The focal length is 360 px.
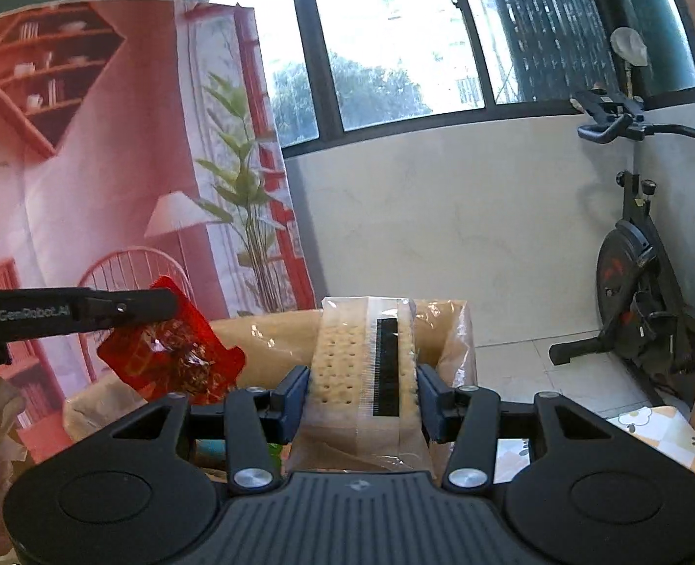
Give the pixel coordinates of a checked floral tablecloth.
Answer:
(666, 442)

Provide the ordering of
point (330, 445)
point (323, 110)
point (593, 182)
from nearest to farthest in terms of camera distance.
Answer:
point (330, 445) → point (593, 182) → point (323, 110)

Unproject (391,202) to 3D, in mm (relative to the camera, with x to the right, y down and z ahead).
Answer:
(188, -342, 1529)

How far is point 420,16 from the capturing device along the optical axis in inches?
54.02

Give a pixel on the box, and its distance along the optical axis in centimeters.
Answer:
(264,335), 35.5 centimeters

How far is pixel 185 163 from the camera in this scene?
108.4cm

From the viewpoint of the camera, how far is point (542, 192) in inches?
53.16

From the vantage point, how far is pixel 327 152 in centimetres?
153.8

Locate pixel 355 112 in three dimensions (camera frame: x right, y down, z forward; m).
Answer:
(0.032, -0.800, 1.596)

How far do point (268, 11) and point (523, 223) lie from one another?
1.69 meters

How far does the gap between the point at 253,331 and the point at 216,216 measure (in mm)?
939

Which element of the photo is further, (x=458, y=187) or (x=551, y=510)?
(x=458, y=187)

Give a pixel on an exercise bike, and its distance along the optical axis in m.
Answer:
[642, 271], 0.870 m

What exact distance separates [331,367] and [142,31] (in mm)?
1363

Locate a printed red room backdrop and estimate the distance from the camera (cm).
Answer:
[93,178], 85.9 cm

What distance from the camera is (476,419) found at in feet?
0.25

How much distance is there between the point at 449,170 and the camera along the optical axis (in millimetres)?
1431

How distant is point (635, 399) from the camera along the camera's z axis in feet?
3.09

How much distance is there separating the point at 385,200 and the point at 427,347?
132.2cm

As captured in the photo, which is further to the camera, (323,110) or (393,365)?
(323,110)

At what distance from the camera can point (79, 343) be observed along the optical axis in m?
0.84
